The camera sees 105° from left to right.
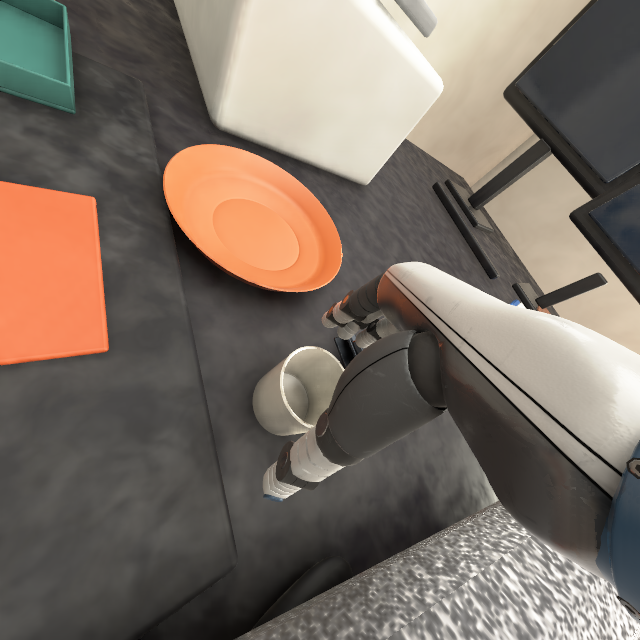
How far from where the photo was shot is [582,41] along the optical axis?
101.7cm

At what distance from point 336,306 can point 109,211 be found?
0.282 meters

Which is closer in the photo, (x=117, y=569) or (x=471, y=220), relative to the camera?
(x=117, y=569)

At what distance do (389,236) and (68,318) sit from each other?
2.244ft

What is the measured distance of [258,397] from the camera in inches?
10.67

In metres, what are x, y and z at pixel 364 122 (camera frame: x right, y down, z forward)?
(0.102, -0.451, 0.560)

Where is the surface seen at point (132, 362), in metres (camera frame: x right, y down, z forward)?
(-0.176, 0.040, 0.230)

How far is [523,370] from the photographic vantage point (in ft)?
0.223

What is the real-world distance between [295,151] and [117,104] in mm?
328

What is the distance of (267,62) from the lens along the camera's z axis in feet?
1.344

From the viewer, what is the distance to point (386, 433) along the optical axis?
0.107 metres

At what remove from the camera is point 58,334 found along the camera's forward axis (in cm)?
20.5

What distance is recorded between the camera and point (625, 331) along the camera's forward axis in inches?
84.09

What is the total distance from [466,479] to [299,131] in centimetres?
75.7

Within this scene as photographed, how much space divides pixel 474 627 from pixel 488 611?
0.056ft

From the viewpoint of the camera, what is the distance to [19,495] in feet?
0.538

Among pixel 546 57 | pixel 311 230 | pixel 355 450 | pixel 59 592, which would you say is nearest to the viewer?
pixel 355 450

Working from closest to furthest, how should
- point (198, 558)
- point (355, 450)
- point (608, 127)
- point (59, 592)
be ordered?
point (355, 450) < point (59, 592) < point (198, 558) < point (608, 127)

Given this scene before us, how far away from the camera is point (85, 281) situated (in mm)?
232

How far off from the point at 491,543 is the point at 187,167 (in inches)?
21.62

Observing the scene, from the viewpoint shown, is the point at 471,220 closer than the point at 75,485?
No

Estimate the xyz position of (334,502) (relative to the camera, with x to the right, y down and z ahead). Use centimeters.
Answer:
(1.7, 21.7, 29.1)

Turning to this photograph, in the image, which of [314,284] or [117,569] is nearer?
[117,569]
